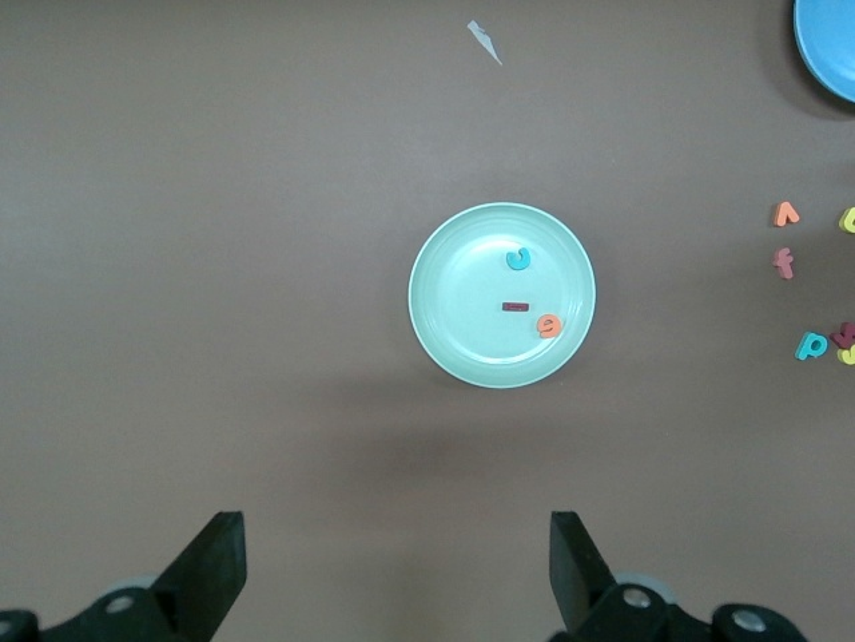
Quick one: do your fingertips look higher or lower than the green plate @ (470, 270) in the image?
Lower.

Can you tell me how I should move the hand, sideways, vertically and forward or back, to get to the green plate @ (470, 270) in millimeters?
52 millimeters to the right / 88 millimeters up / 408 millimeters forward.

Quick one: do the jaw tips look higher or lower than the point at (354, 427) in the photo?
Lower.

